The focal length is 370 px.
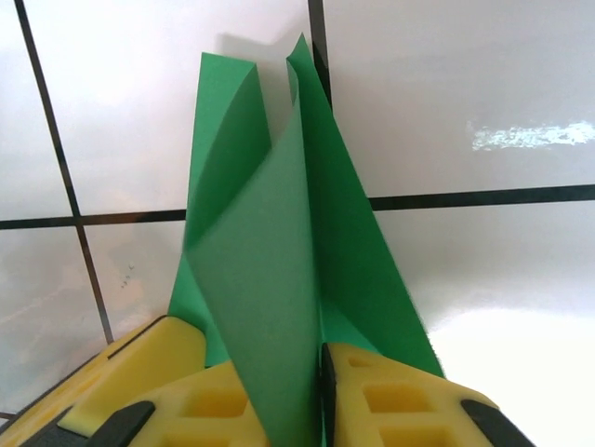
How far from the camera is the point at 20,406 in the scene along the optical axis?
0.602ft

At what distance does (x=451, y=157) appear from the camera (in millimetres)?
98

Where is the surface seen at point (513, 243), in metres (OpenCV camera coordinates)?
(0.059, 0.004, 0.099)

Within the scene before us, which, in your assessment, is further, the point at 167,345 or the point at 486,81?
the point at 167,345

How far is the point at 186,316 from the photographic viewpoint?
0.446ft

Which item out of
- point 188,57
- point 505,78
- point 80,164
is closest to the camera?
point 505,78

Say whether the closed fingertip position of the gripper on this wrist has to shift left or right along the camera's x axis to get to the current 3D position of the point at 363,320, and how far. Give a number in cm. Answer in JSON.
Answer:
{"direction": "right", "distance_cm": 1.8}

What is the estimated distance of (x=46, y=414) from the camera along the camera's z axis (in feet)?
0.33

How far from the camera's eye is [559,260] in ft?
0.32

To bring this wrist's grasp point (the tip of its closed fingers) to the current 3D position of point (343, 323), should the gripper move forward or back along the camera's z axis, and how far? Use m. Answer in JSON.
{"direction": "forward", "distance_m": 0.022}

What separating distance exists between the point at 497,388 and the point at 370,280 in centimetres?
5.2

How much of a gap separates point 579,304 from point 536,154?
0.140ft

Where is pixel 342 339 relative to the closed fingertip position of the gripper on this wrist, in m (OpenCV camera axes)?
(0.012, 0.001, 0.024)

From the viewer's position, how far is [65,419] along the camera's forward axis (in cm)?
8.6

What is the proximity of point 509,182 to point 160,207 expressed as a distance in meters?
0.11

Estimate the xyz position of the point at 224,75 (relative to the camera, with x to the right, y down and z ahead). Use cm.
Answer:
(-2.1, -4.5, 10.8)

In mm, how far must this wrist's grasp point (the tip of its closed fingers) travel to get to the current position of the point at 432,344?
45

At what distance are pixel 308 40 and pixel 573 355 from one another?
0.12 metres

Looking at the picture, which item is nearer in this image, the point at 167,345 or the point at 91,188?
the point at 167,345

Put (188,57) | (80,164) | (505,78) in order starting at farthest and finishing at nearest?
(80,164) → (188,57) → (505,78)

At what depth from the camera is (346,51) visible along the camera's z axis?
9.8 centimetres

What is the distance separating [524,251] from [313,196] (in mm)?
59

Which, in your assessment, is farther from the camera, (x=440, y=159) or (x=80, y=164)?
(x=80, y=164)

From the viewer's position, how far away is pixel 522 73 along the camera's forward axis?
88 millimetres

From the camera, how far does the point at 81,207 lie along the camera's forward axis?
0.453ft

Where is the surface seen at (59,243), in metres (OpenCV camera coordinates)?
(-0.096, 0.006, 0.146)

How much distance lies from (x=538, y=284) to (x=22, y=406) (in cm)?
23.2
